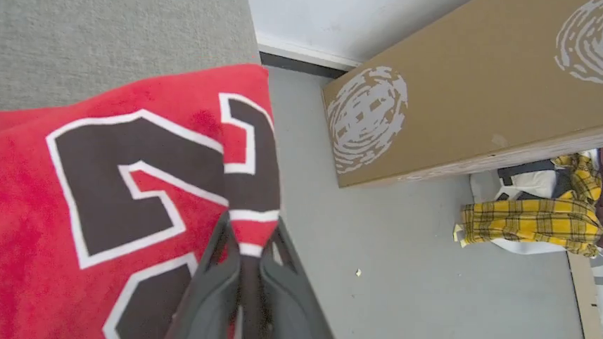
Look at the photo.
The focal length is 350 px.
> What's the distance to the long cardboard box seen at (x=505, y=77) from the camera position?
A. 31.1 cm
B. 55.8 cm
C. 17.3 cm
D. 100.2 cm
B. 55.8 cm
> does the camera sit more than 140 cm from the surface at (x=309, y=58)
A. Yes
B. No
B. No
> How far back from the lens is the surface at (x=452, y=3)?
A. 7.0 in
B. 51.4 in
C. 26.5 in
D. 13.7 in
C. 26.5 in
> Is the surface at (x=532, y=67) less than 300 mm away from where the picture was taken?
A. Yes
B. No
B. No
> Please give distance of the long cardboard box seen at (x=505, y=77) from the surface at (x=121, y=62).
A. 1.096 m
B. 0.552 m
B. 0.552 m
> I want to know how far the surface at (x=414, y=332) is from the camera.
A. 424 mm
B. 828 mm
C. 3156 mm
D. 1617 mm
B. 828 mm
